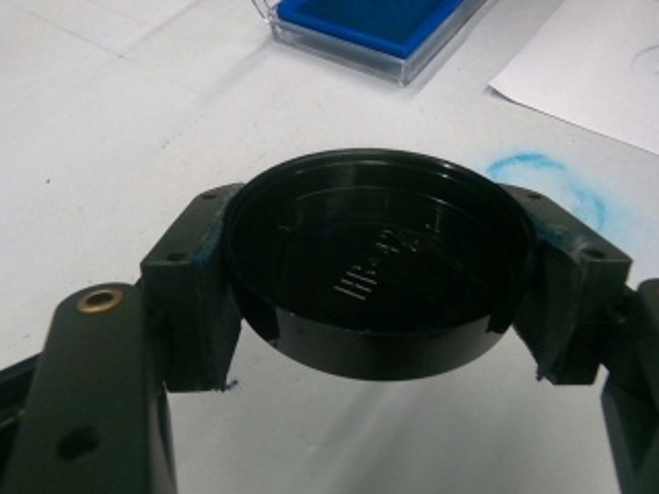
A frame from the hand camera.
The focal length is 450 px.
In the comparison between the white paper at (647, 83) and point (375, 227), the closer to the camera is point (375, 227).
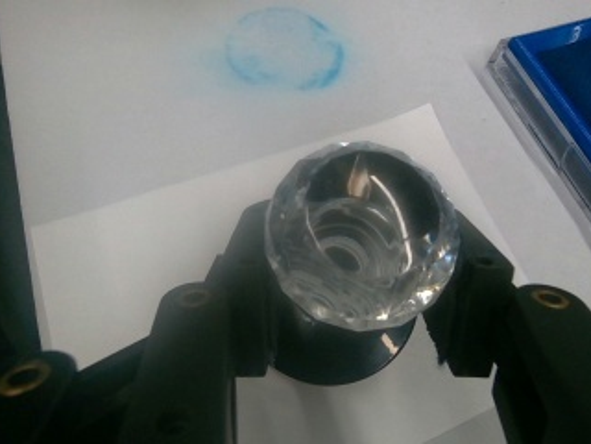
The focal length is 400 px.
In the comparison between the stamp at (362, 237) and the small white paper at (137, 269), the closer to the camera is the stamp.
